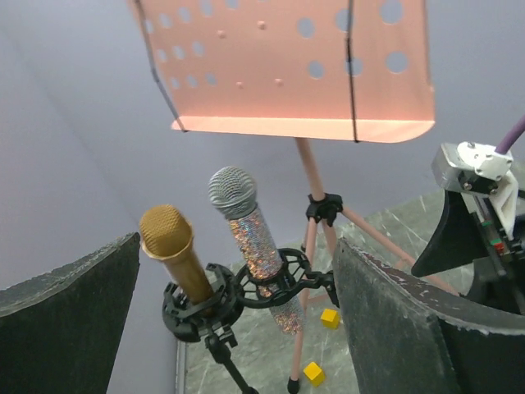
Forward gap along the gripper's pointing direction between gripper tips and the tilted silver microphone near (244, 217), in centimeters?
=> 13.5
